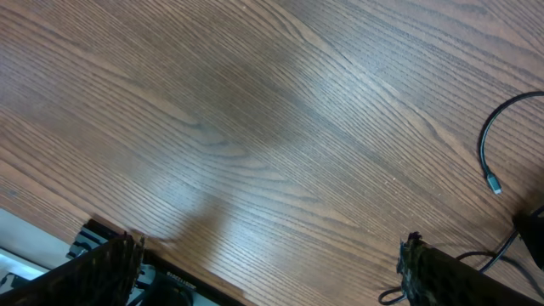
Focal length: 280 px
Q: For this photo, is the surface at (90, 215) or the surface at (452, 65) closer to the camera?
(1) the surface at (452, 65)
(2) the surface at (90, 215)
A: (1)
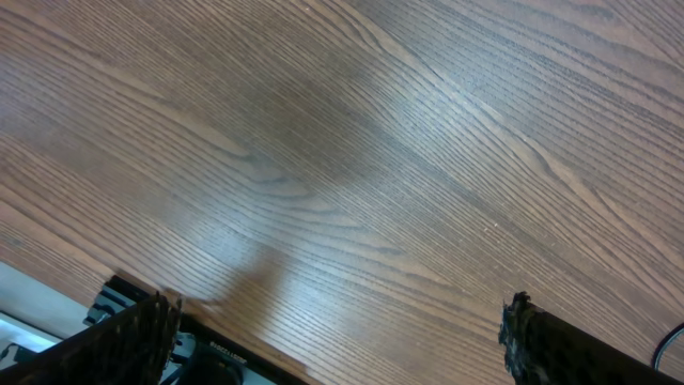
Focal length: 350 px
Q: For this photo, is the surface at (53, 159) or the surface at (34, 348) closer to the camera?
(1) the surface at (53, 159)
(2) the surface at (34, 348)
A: (1)
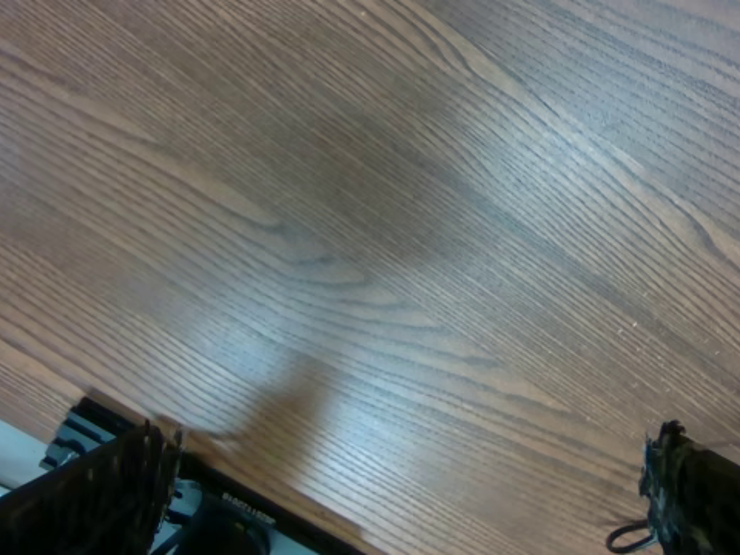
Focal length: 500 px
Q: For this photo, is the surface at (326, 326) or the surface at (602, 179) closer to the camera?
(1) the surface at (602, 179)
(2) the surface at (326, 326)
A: (1)
